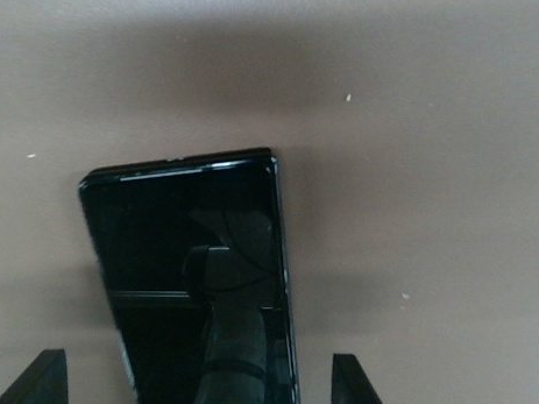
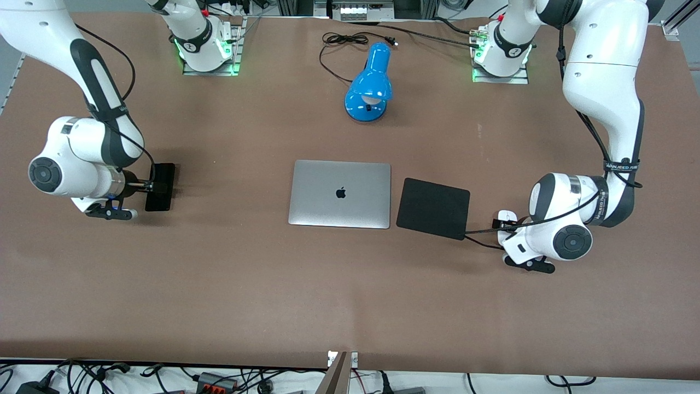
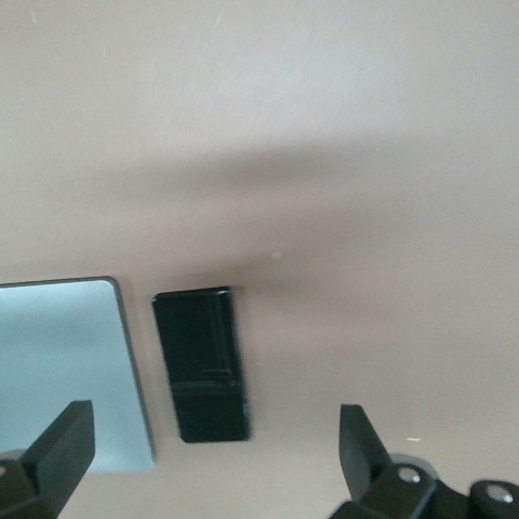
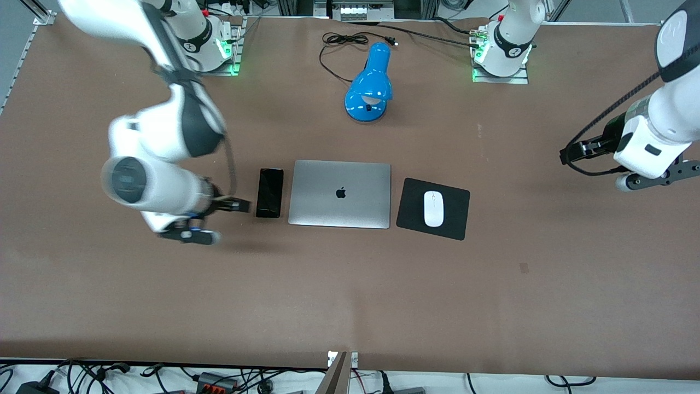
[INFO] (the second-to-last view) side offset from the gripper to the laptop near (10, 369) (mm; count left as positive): 217
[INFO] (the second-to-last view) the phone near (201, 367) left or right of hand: left
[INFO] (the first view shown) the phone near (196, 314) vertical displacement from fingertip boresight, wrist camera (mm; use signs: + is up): 12
